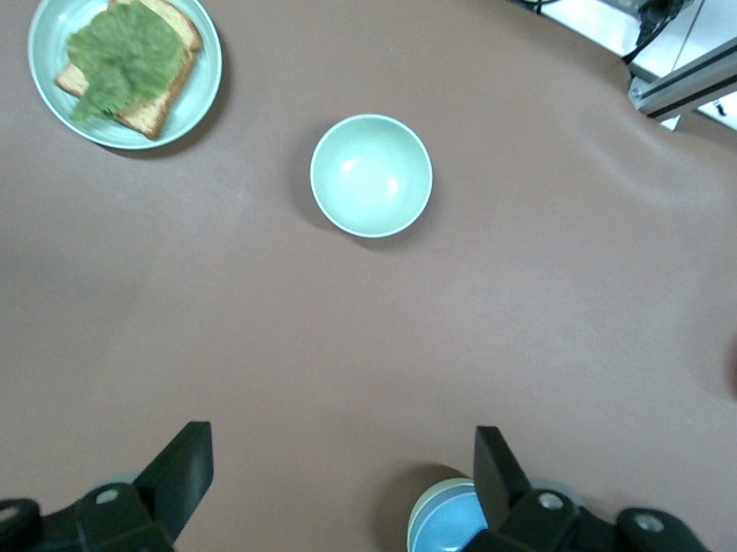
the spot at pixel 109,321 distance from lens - 51.3 cm
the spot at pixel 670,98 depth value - 53.0 cm
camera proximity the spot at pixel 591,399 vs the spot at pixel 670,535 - the spot at pixel 670,535
